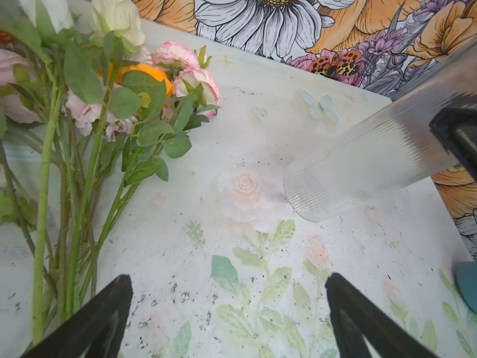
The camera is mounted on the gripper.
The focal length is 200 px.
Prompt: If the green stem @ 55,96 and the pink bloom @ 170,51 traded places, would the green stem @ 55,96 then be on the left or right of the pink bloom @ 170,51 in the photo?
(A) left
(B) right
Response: (B)

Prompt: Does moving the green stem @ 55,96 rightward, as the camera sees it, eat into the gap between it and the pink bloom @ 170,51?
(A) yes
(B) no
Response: (A)

